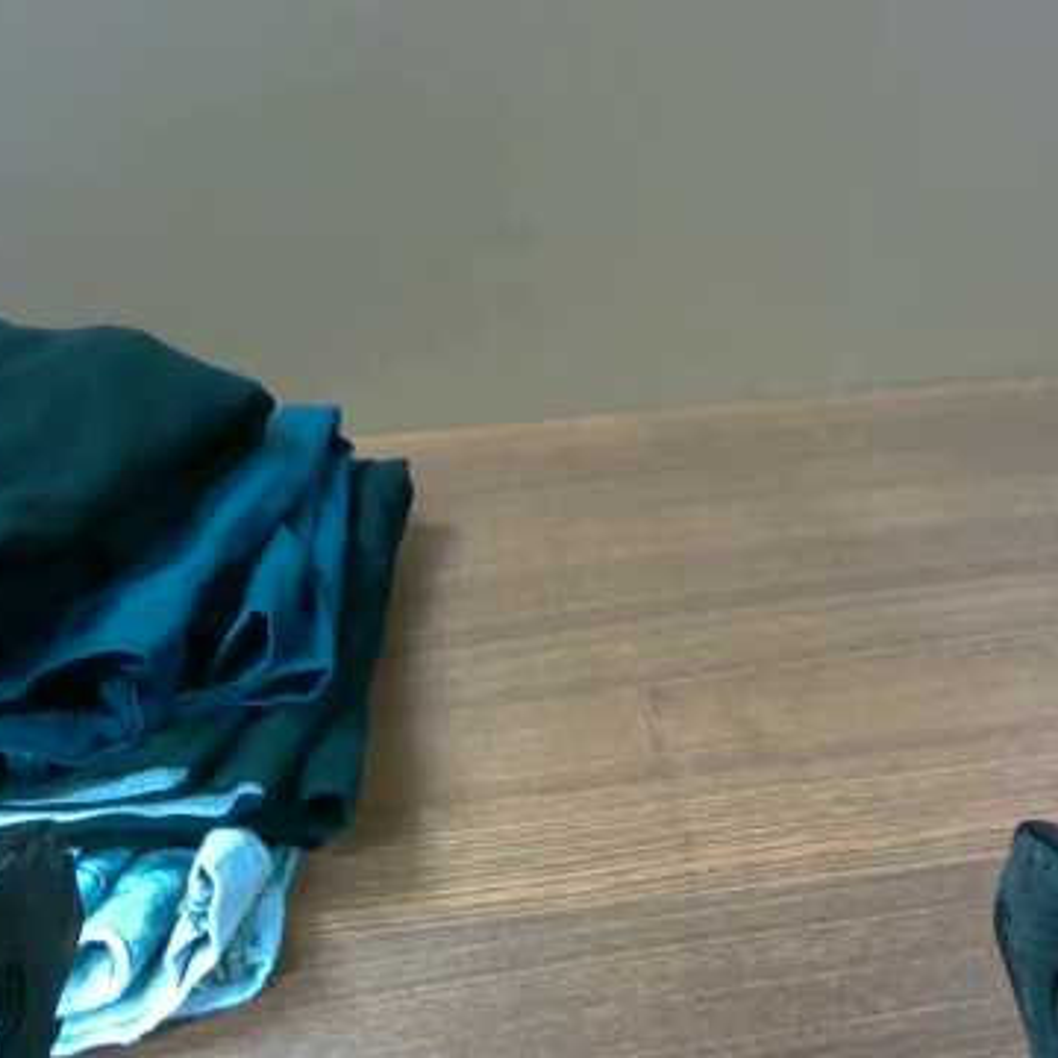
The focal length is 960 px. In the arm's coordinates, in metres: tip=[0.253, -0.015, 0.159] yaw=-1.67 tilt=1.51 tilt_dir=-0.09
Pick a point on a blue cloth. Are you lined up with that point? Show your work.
Blue cloth: pixel (213, 618)
Going straight down, the gripper lands: below the picture
Error right in the picture ~ -0.112 m
Error up in the picture ~ 0.188 m
Picture right, in the arm's axes = (cos(yaw), sin(yaw)) = (cos(-1.67), sin(-1.67)) = (-0.099, -0.995)
Picture up, in the arm's axes = (-sin(yaw), cos(yaw)) = (0.995, -0.099)
Move = error right * picture right + error up * picture up = -0.112 * (-0.099, -0.995) + 0.188 * (0.995, -0.099) = (0.198, 0.093) m
Target = tip + move = (0.253, -0.015) + (0.198, 0.093) = (0.451, 0.078) m
Length of the move = sqrt(0.198**2 + 0.093**2) = 0.219 m
Lined up (within 0.02 m)? 0.219 >= 0.02, so no
